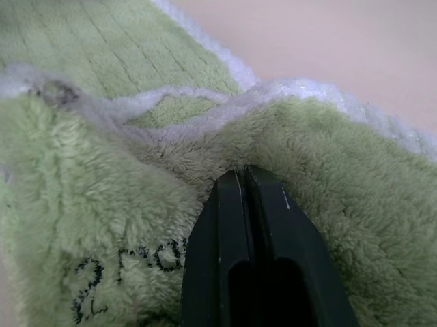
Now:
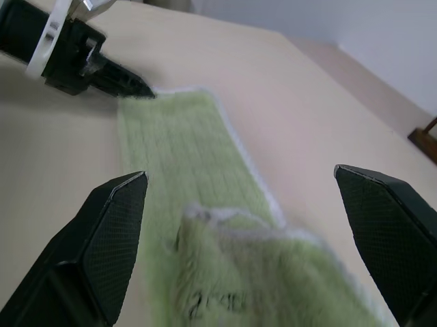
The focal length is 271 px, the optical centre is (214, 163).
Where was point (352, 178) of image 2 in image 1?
on the gripper
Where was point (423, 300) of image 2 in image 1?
on the gripper
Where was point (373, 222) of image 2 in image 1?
on the gripper
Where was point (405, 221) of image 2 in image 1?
on the gripper
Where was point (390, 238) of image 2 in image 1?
on the gripper
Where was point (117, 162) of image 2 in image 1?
out of view
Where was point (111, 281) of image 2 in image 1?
on the gripper
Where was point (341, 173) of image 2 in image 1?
on the gripper
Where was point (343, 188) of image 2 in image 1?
on the gripper
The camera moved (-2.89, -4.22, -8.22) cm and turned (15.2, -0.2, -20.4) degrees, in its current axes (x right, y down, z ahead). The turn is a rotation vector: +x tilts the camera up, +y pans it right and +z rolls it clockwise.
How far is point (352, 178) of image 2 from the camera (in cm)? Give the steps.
Match in image 1: it moves with the camera, so can't triangulate
Depth by eye ≈ 9.2 cm
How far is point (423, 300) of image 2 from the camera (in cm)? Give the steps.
Match in image 1: it moves with the camera, so can't triangulate
Depth by eye ≈ 6.2 cm
